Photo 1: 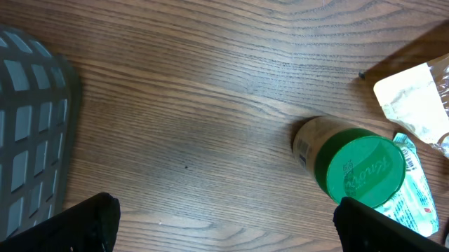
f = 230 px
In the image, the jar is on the right.
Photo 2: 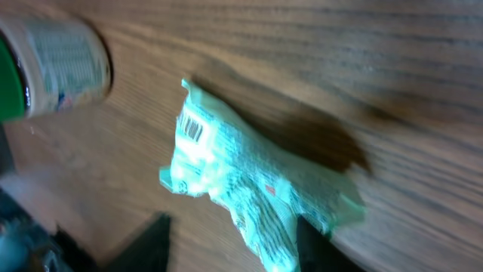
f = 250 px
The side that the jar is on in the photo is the left.
